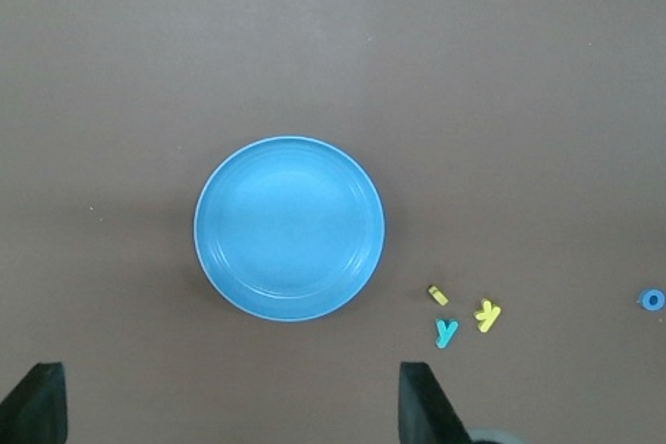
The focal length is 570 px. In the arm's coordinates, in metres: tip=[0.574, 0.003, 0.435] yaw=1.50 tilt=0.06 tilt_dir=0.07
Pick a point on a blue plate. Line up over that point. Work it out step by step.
Blue plate: at (289, 220)
Going straight down, the gripper lands at: (256, 160)
Error right in the image: about 0.033 m
Error up in the image: about -0.066 m
Image right, in the arm's axes = (cos(yaw), sin(yaw)) = (cos(1.50), sin(1.50)) = (0.071, 0.997)
Image up, in the arm's axes = (-sin(yaw), cos(yaw)) = (-0.997, 0.071)
Move = error right * image right + error up * image up = 0.033 * (0.071, 0.997) + (-0.066) * (-0.997, 0.071) = (0.068, 0.028) m
Goal = tip + move = (0.574, 0.003) + (0.068, 0.028) = (0.642, 0.031) m
Length of the move = sqrt(0.068^2 + 0.028^2) = 0.074 m
Lined up before the move (within 0.02 m)? 0.074 >= 0.02, so no
